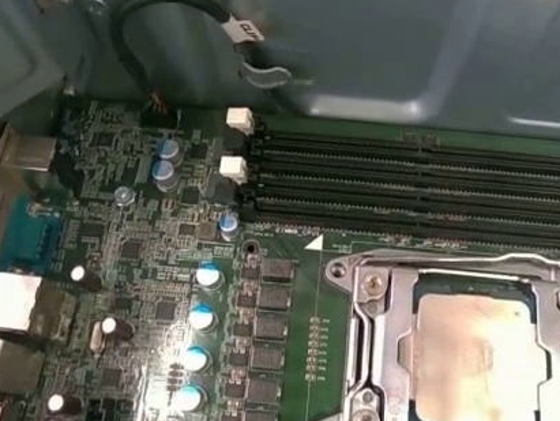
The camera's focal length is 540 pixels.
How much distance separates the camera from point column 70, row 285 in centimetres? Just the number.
19.3

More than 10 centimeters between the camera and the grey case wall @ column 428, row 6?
Yes

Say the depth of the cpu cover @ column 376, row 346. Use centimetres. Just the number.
17.6

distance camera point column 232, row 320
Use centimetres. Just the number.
18.7

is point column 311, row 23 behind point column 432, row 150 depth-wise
No

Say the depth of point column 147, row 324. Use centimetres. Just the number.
18.8

